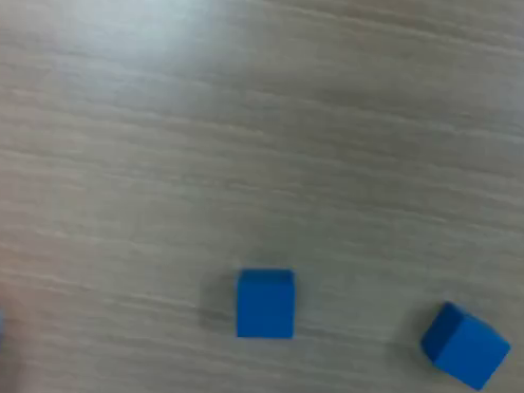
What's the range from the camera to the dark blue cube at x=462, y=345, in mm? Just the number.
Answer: 284
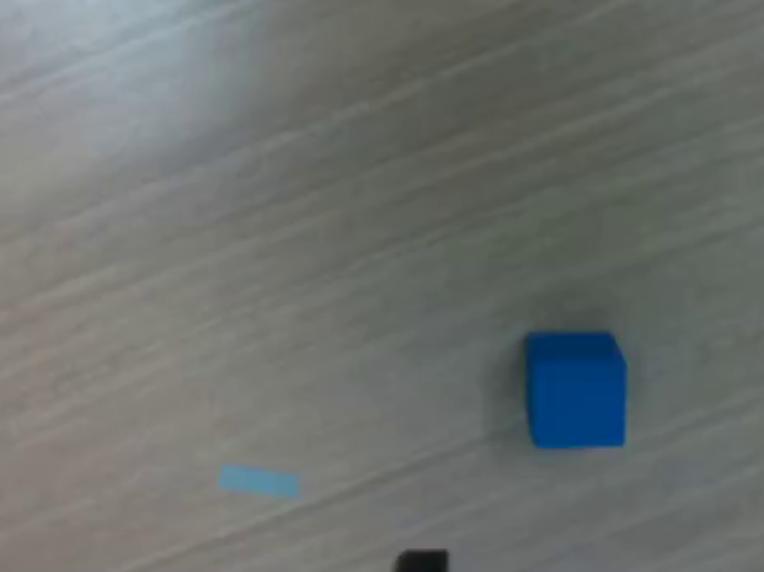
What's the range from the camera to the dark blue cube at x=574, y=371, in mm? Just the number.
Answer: 276
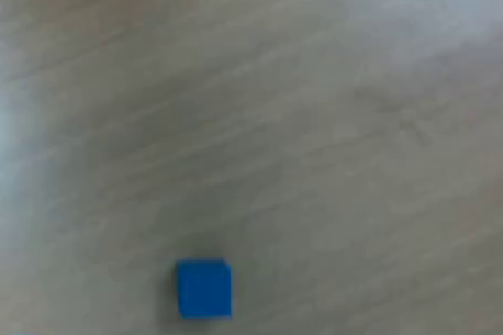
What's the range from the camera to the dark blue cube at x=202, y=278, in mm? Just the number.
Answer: 335
